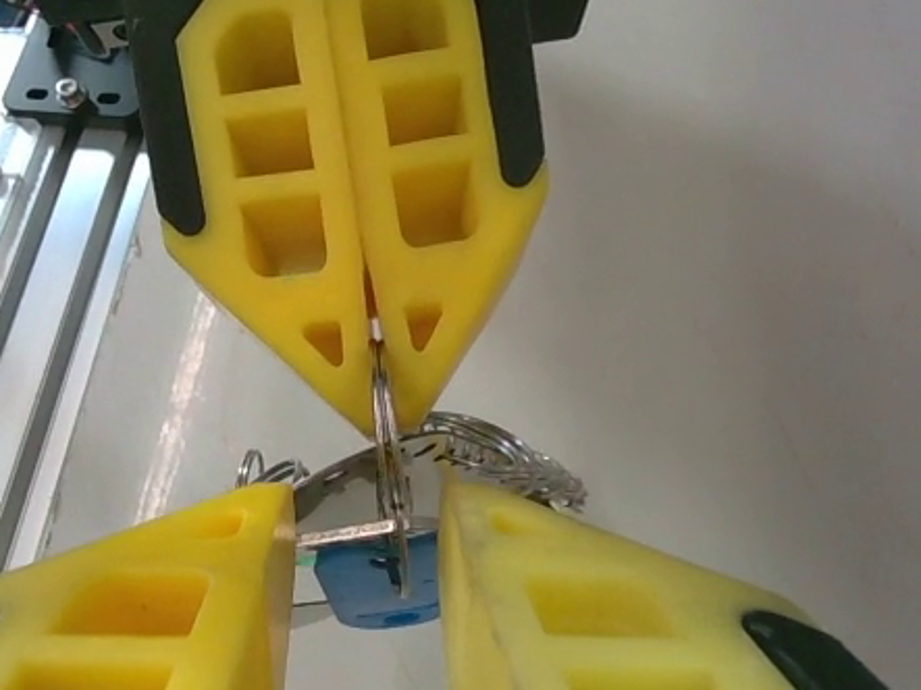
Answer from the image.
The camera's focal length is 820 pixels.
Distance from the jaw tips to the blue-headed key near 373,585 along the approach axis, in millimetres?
Still 15mm.
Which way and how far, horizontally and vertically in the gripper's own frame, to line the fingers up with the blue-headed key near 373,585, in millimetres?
Move the gripper 1mm right and 28mm down.
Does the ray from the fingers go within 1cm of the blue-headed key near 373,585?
no
